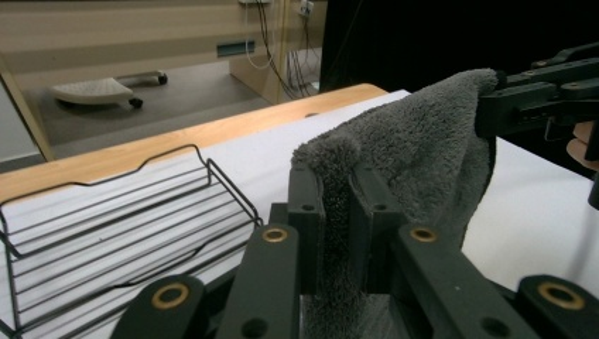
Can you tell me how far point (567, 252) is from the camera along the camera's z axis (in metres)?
0.371

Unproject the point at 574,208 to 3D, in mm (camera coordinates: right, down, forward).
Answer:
(396, 56, 439)

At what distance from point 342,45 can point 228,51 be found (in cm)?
56.8

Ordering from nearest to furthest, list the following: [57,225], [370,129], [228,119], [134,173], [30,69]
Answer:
[370,129], [57,225], [134,173], [228,119], [30,69]

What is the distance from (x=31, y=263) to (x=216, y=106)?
63.25 inches

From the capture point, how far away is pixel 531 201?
443mm

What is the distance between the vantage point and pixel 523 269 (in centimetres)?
34.4

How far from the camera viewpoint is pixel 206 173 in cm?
41.9

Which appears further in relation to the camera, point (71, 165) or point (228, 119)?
point (228, 119)

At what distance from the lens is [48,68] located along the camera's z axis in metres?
1.125

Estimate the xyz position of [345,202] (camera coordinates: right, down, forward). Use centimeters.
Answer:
(1.5, 1.1, 9.9)

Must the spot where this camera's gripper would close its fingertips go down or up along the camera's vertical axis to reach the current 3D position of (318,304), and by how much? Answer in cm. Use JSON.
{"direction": "down", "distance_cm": 3.4}

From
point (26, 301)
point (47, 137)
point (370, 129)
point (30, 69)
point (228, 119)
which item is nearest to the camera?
point (370, 129)

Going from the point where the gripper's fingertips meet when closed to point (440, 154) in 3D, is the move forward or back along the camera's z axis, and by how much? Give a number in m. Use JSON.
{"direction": "forward", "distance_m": 0.019}

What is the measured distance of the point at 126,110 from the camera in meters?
1.680

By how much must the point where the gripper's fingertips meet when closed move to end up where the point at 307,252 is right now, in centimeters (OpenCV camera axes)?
(-0.8, 1.4, -3.4)

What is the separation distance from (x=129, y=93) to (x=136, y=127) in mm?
223

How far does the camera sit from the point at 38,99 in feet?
5.429

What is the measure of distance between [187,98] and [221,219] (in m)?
1.685

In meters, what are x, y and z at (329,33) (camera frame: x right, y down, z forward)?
(0.145, -0.661, 1.480)

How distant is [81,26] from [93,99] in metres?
0.524

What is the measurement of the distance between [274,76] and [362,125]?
177.5 centimetres

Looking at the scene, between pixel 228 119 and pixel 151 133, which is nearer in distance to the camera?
pixel 228 119

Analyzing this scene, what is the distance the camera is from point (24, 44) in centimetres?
105.2

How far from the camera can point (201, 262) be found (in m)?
0.310

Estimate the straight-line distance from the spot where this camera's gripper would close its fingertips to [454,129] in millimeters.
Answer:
70

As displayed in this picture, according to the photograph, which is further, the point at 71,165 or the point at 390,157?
the point at 71,165
